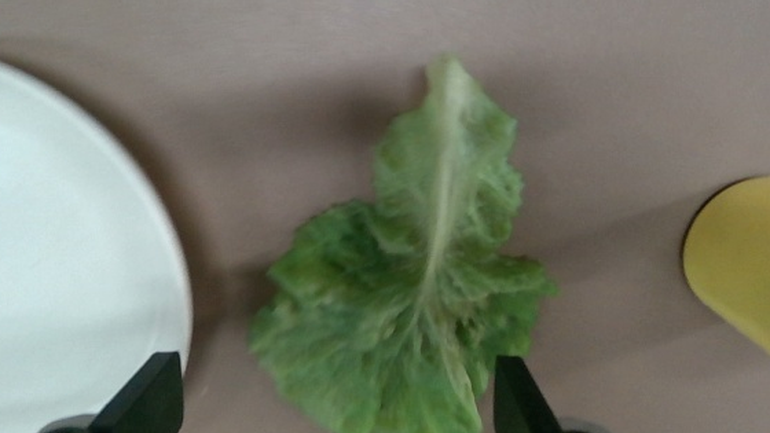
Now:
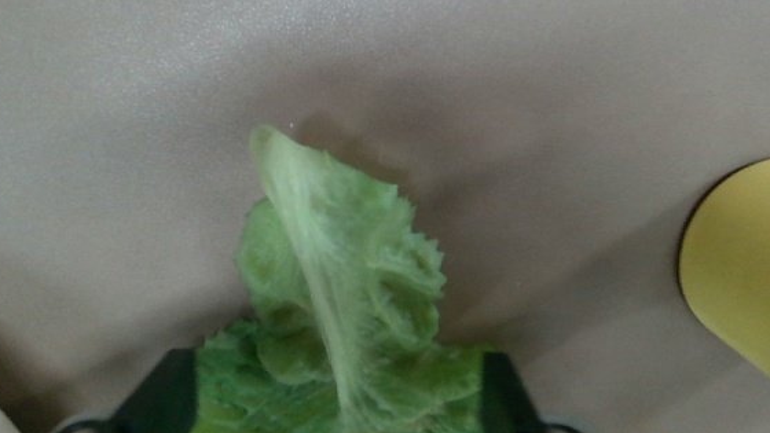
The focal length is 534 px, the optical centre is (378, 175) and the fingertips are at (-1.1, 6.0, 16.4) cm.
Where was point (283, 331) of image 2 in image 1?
[391, 214]
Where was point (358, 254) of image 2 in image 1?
[475, 163]
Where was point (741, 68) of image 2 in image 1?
[769, 104]
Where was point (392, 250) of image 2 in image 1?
[493, 170]
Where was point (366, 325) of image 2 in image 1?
[461, 220]
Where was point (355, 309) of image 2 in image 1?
[459, 205]
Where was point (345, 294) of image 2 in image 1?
[459, 190]
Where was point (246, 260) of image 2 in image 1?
[381, 152]
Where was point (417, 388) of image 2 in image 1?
[484, 275]
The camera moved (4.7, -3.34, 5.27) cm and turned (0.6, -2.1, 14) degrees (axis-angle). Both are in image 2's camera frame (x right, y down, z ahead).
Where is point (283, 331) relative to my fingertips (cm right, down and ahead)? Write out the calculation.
Match in image 1: (391, 214)
Lens distortion: small
Corrected for the turn = (391, 214) rotated by (-0.6, 2.1, -14) degrees = (420, 213)
Parallax in x = 420 - 283 = 137 px
Pixels from centre = 420 - 378 = 42 px
Depth = (focal length · move right - pixels from centre · move ahead) / parallax = (534 · 4.7 - 42 · 5.27) / 137 = (2509.8 - 221.34) / 137 = 2288.46 / 137 = 16.7 cm
Right of the camera = (x - centre x) · depth / focal length = (283 - 378) · 16.7 / 534 = -3.0 cm
Down from the camera = (y - centre y) · depth / focal length = (331 - 175) · 16.7 / 534 = 4.9 cm
From the fingertips = (right, down, depth) - fingertips = (-3.0, 4.9, 16.7) - (-1.1, 6.0, 16.4) = (-1.9, -1.1, 0.3) cm
Between the fingers? maybe
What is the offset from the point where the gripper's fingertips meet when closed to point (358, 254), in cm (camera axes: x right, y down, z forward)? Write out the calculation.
Match in image 1: (475, 163)
Lens distortion: small
Corrected for the turn = (475, 163) rotated by (-0.6, 2.1, -14) degrees = (490, 143)
Parallax in x = 490 - 358 = 132 px
Pixels from centre = 490 - 378 = 112 px
Depth = (focal length · move right - pixels from centre · move ahead) / parallax = (534 · 4.7 - 112 · 5.27) / 132 = (2509.8 - 590.24) / 132 = 1919.56 / 132 = 14.5 cm
Right of the camera = (x - centre x) · depth / focal length = (358 - 378) · 14.5 / 534 = -0.5 cm
Down from the camera = (y - centre y) · depth / focal length = (254 - 175) · 14.5 / 534 = 2.1 cm
From the fingertips = (right, down, depth) - fingertips = (-0.5, 2.1, 14.5) - (-1.1, 6.0, 16.4) = (0.6, -3.9, -1.9) cm
Between the fingers? no
